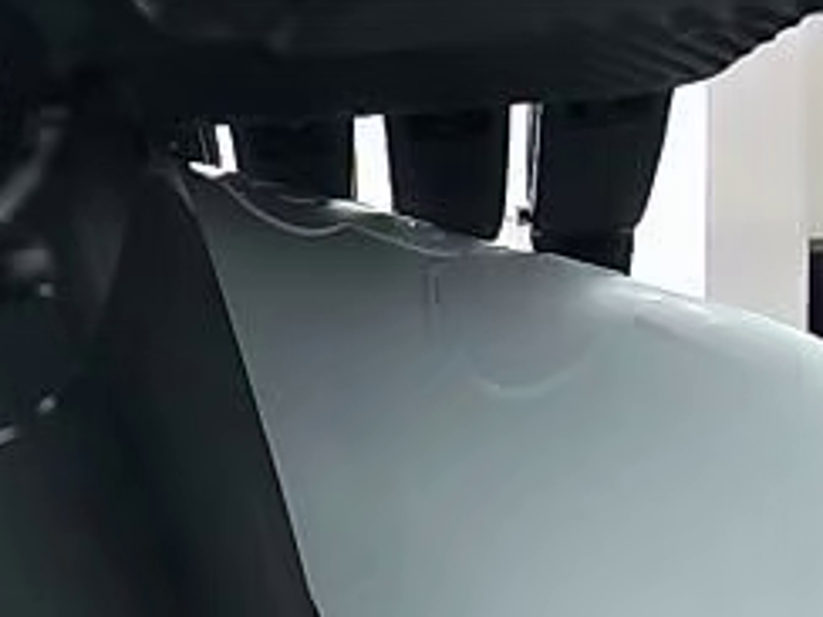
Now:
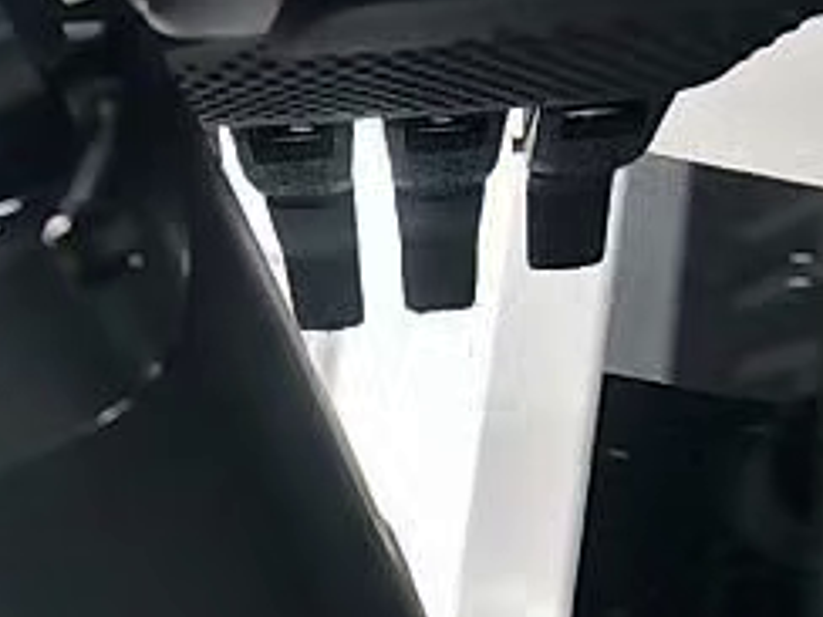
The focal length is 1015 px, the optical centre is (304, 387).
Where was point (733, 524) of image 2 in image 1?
out of view
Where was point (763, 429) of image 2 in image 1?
out of view
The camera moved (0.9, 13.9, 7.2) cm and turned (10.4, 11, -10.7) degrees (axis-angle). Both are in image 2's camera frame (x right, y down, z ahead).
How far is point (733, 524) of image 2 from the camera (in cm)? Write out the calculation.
Match in image 1: out of view, so can't triangulate
Estimated depth: about 36.5 cm
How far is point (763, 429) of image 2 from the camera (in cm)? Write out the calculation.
Match in image 1: out of view, so can't triangulate
Estimated depth: about 37.0 cm
